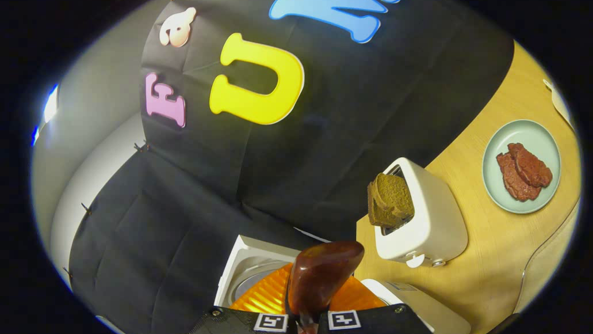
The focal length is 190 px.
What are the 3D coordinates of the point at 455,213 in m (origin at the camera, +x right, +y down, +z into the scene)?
(0.311, 0.094, 0.248)

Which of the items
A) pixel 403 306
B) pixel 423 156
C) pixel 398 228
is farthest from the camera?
pixel 423 156

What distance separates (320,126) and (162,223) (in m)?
0.90

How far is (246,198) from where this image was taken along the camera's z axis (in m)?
0.75

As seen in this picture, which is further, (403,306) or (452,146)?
(452,146)

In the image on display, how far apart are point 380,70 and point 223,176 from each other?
683 mm

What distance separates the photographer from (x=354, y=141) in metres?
0.50

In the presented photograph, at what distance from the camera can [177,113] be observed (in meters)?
0.59

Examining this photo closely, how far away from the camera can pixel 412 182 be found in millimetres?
278

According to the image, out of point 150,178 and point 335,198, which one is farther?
point 150,178

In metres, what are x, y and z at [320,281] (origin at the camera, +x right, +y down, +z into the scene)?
(0.010, 0.057, 0.067)

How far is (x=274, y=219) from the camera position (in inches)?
30.54

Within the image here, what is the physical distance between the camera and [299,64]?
0.41 meters

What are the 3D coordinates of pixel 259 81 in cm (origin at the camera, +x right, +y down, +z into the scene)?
(-10.5, -27.6, 46.3)

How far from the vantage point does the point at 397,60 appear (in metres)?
0.32

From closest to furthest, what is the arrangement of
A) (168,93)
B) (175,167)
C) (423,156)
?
(423,156)
(168,93)
(175,167)

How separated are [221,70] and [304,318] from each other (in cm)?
63.3

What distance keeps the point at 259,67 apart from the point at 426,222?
21.64 inches

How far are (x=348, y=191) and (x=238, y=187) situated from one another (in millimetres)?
431

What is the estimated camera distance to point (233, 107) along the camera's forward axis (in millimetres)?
527

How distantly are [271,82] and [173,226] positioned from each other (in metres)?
0.85

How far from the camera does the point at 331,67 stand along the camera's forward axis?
0.38m
